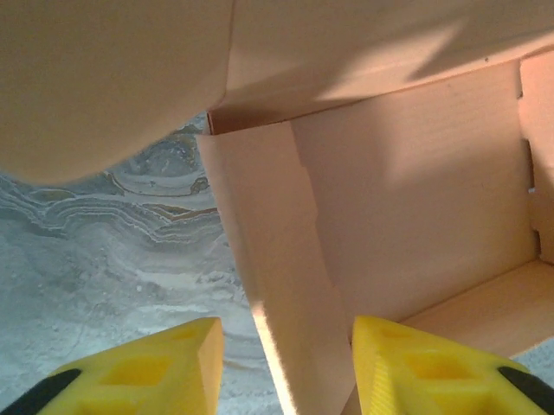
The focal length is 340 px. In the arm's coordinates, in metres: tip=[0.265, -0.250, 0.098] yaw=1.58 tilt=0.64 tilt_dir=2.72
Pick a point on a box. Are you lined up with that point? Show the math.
Box: pixel (377, 144)
Spot straight below the gripper: (237, 297)
Error right in the image ≈ 0.048 m
Error up in the image ≈ 0.067 m
Image right, in the arm's axes = (cos(yaw), sin(yaw)) = (cos(1.58), sin(1.58)) = (-0.009, 1.000)
Image up, in the arm's axes = (-sin(yaw), cos(yaw)) = (-1.000, -0.009)
Move = error right * image right + error up * image up = 0.048 * (-0.009, 1.000) + 0.067 * (-1.000, -0.009) = (-0.067, 0.047) m
Target = tip + move = (0.265, -0.250) + (-0.067, 0.047) = (0.198, -0.203) m
Length of the move = sqrt((-0.067)^2 + 0.047^2) = 0.082 m
Lined up (within 0.02 m)? 0.082 >= 0.02, so no
